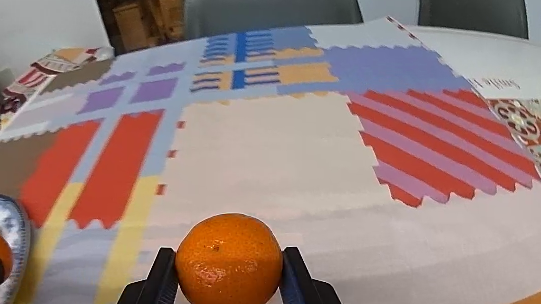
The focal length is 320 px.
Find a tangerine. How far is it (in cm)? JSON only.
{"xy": [230, 258], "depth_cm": 10.0}
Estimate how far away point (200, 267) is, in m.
0.101
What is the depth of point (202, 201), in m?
0.250
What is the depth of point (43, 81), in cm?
121.8
